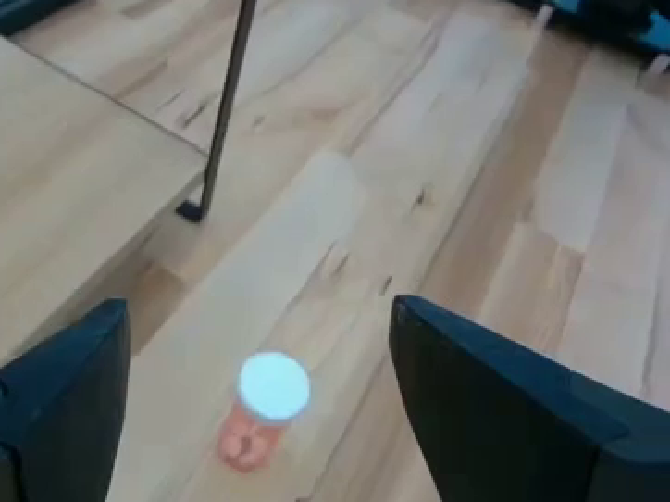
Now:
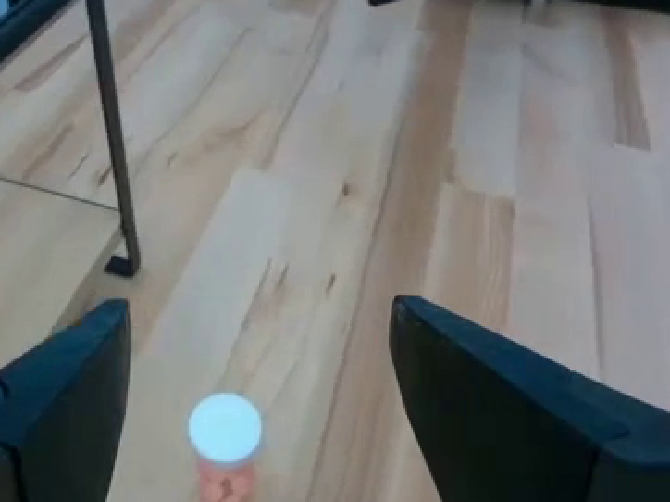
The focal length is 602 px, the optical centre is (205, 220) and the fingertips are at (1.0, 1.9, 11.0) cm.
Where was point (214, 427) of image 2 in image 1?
[264, 381]
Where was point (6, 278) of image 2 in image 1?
[86, 188]
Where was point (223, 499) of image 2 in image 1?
[240, 454]
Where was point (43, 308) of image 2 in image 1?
[113, 228]
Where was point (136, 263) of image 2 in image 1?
[204, 212]
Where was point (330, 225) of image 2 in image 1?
[399, 227]
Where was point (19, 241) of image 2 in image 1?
[105, 156]
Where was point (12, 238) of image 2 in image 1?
[99, 150]
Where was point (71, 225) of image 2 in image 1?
[157, 154]
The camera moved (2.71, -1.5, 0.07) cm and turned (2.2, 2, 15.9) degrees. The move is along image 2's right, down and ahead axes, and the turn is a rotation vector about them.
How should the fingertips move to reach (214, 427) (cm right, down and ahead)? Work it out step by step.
Same point in image 1: (264, 381)
Lens distortion: small
Without the rotation = (264, 381) rotated by (-2.2, -2, -15.9) degrees = (289, 385)
Shift in x = 289 - 214 = 75 px
Pixels from centre = 289 - 205 = 84 px
Depth = (focal length * move right - pixels from centre * move ahead) / shift = (602 * 2.71 - 84 * 0.07) / 75 = (1631.42 - 5.88) / 75 = 1625.54 / 75 = 21.7 cm
Right of the camera = (x - centre x) * depth / focal length = (214 - 205) * 21.7 / 602 = 0.3 cm
Down from the camera = (y - centre y) * depth / focal length = (427 - 220) * 21.7 / 602 = 7.5 cm
From the fingertips = (right, down, depth) - fingertips = (0.3, 7.5, 21.7) - (1.0, 1.9, 11.0) = (-0.7, 5.6, 10.7) cm
Is that point where the fingertips would close? no
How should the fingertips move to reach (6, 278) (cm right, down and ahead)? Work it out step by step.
Same point in image 1: (86, 188)
Lens distortion: small
Without the rotation = (86, 188) rotated by (-2.2, -2, -15.9) degrees = (63, 248)
Shift in x = 63 - 6 = 57 px
Pixels from centre = 63 - 205 = -142 px
Depth = (focal length * move right - pixels from centre * move ahead) / shift = (602 * 2.71 - (-142) * 0.07) / 57 = (1631.42 - (-9.94)) / 57 = 1641.36 / 57 = 28.8 cm
Right of the camera = (x - centre x) * depth / focal length = (6 - 205) * 28.8 / 602 = -9.5 cm
Down from the camera = (y - centre y) * depth / focal length = (278 - 220) * 28.8 / 602 = 2.8 cm
From the fingertips = (right, down, depth) - fingertips = (-9.5, 2.8, 28.8) - (1.0, 1.9, 11.0) = (-10.5, 0.9, 17.8) cm
Is that point where the fingertips would close? no
